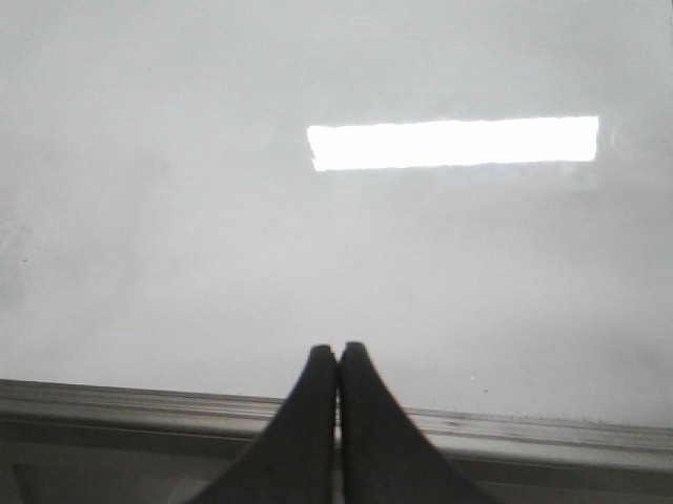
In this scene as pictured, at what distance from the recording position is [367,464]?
6.9 centimetres

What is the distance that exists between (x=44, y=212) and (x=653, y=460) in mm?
360

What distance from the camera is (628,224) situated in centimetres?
27.6

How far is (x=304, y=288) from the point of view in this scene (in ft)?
0.947

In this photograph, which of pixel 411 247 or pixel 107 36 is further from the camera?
pixel 107 36

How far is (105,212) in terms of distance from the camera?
1.050ft

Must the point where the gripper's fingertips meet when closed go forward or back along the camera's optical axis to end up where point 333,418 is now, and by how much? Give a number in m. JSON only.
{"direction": "back", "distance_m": 0.035}

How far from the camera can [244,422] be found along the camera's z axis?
0.265 meters

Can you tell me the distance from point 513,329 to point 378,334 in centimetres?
7.0

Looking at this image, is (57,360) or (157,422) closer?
(157,422)

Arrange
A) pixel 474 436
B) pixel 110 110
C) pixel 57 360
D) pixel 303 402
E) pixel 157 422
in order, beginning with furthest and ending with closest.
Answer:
pixel 110 110
pixel 57 360
pixel 157 422
pixel 474 436
pixel 303 402

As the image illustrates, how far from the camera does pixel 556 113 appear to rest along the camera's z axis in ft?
0.987

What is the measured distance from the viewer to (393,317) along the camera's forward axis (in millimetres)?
277

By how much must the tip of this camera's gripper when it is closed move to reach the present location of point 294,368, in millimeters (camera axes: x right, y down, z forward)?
(-25, 36, 159)

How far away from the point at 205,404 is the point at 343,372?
20.1 centimetres

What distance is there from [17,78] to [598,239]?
0.388 metres

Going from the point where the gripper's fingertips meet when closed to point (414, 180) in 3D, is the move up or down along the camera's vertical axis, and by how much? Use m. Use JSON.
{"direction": "up", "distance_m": 0.068}

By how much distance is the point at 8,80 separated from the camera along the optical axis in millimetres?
361

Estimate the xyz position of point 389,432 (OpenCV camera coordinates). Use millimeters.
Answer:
(7, 29, 77)

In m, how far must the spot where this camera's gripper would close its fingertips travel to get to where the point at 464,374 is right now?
0.163

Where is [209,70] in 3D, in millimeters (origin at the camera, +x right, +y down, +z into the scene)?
(-86, -113, 342)

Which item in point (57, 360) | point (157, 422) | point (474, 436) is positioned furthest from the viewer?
point (57, 360)

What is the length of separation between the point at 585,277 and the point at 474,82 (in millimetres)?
132

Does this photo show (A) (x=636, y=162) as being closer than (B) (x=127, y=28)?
Yes

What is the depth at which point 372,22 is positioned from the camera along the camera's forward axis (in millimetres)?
336

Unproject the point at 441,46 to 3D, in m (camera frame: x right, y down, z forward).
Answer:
(0.063, -0.122, 0.324)

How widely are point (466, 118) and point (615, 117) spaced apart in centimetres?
8.2
